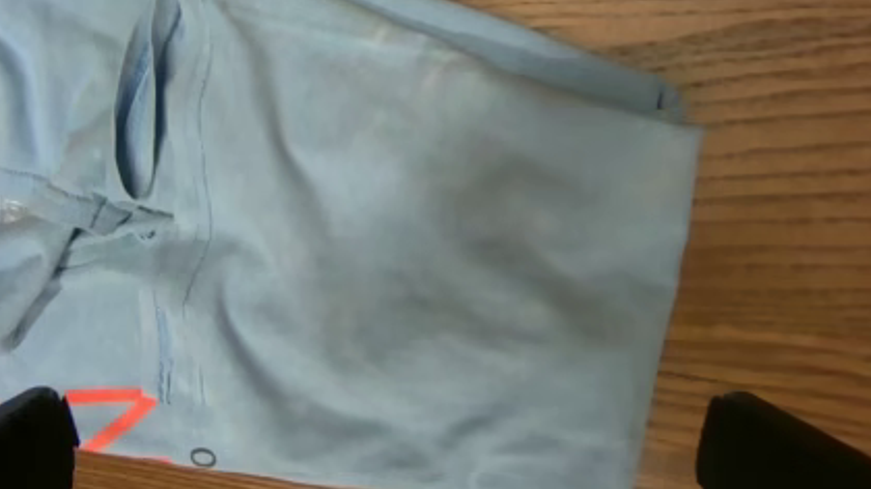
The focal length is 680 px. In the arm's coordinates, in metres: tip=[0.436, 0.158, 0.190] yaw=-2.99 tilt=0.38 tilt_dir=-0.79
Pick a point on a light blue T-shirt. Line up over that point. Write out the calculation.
Light blue T-shirt: pixel (229, 191)
Where the gripper would land: (495, 207)
Gap right in the image ≈ -0.123 m
Gap up in the image ≈ 0.003 m
Image right, in the arm's axes = (cos(yaw), sin(yaw)) = (cos(-2.99), sin(-2.99)) = (-0.989, -0.151)
Image up, in the arm's axes = (-sin(yaw), cos(yaw)) = (0.151, -0.989)
Move = gap right * image right + gap up * image up = -0.123 * (-0.989, -0.151) + 0.003 * (0.151, -0.989) = (0.122, 0.016) m
Target = tip + move = (0.436, 0.158) + (0.122, 0.016) = (0.558, 0.174) m
Distance to move = sqrt(0.122^2 + 0.016^2) = 0.123 m
Lined up before the move (within 0.02 m)? 0.123 >= 0.02, so no
